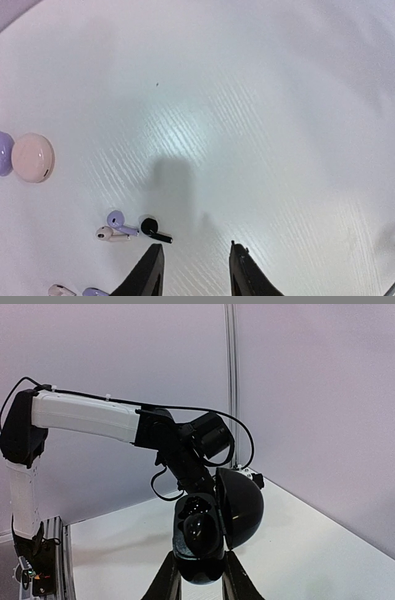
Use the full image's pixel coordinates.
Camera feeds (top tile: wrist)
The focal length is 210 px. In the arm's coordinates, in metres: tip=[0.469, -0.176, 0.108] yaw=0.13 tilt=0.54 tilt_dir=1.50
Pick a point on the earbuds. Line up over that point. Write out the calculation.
Earbuds: pixel (149, 227)
Spot straight below the gripper: (184, 211)
Error right in the picture ≈ -0.033 m
Error up in the picture ≈ -0.015 m
Picture right, in the arm's axes = (cos(yaw), sin(yaw)) = (cos(0.13), sin(0.13)) = (0.992, 0.130)
Picture up, in the arm's axes = (-sin(yaw), cos(yaw)) = (-0.130, 0.992)
Move = error right · picture right + error up · picture up = -0.033 · (0.992, 0.130) + (-0.015) · (-0.130, 0.992) = (-0.031, -0.019) m
Goal = tip + move = (0.469, -0.176) + (-0.031, -0.019) = (0.438, -0.195) m
Distance to move = √((-0.031)² + (-0.019)²) = 0.036 m
Lined up before the move (within 0.02 m)? 0.036 ≥ 0.02, so no
